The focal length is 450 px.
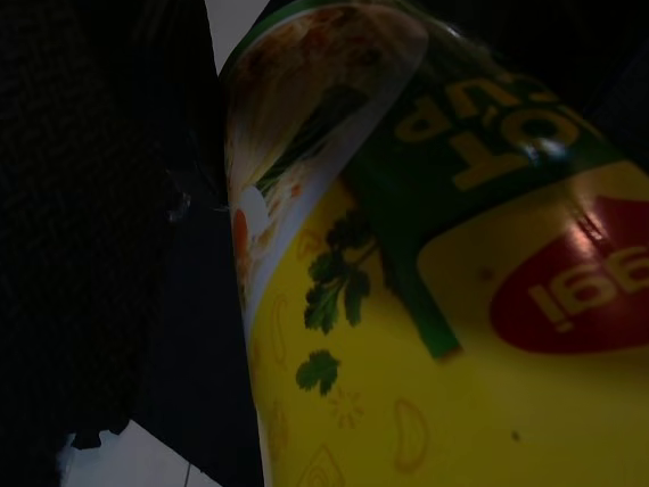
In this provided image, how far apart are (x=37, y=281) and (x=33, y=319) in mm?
40

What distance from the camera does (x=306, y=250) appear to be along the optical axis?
0.061 metres

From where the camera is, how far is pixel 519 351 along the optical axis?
0.171 feet

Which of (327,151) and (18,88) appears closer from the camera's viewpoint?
(327,151)

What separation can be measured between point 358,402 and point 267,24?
0.241 feet

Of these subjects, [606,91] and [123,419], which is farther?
[123,419]

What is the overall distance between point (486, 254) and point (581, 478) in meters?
0.026

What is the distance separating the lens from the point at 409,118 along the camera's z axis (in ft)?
0.200

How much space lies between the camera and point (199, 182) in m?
0.086

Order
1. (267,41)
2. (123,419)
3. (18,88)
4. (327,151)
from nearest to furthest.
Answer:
(327,151) → (267,41) → (18,88) → (123,419)

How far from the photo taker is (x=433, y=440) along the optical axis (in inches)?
2.11

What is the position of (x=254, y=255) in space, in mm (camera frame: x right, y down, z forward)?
(-11, 2, 68)

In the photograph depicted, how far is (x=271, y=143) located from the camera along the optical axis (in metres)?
0.071

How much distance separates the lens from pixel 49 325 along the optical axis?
47.9 cm

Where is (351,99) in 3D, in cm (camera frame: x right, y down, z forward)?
(0.4, -2.0, 6.5)

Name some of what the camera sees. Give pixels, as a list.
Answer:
- yellow-and-green cup (446, 315)

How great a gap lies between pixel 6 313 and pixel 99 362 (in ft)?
0.504

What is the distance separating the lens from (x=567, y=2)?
0.218 ft
